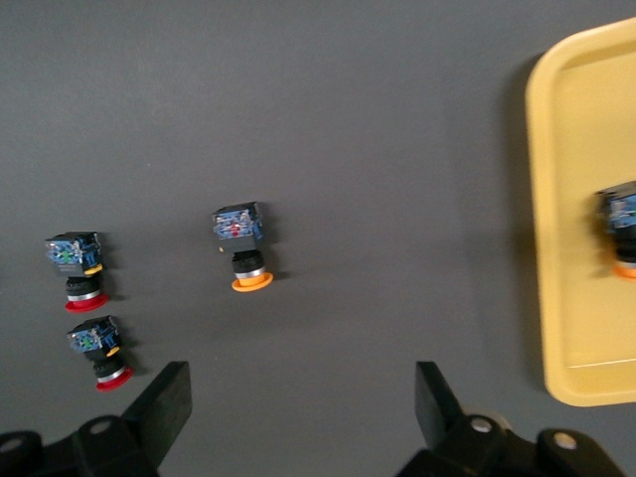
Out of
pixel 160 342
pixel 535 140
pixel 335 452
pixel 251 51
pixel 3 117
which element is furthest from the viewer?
pixel 335 452

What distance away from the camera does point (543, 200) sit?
0.30 m

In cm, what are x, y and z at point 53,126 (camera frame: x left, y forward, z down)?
(25.1, 35.8, -10.6)

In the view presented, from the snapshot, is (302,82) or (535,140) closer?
(535,140)

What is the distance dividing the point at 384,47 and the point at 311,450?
447mm

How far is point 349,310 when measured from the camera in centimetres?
39.3

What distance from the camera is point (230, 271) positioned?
15.45 inches

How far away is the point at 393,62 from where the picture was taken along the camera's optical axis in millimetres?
308

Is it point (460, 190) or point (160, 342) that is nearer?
point (460, 190)

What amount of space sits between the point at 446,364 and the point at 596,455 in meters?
0.33

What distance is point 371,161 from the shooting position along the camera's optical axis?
0.34 meters

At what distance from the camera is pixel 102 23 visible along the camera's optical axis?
0.32m

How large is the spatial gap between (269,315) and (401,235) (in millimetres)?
161

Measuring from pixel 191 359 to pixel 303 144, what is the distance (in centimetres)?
27.5

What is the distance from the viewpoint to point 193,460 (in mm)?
496

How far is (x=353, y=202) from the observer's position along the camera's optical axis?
1.157 ft

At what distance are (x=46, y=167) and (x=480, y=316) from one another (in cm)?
45.2

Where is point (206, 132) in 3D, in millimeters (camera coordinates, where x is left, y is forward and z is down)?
(103, 345, -96)

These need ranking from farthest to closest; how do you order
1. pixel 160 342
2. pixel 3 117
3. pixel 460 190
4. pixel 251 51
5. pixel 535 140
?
pixel 160 342
pixel 3 117
pixel 460 190
pixel 251 51
pixel 535 140

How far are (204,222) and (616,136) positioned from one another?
365mm

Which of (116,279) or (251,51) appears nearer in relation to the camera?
(251,51)

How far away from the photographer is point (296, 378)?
430 mm

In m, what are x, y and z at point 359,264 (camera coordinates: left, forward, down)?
(-0.037, 0.374, 0.024)
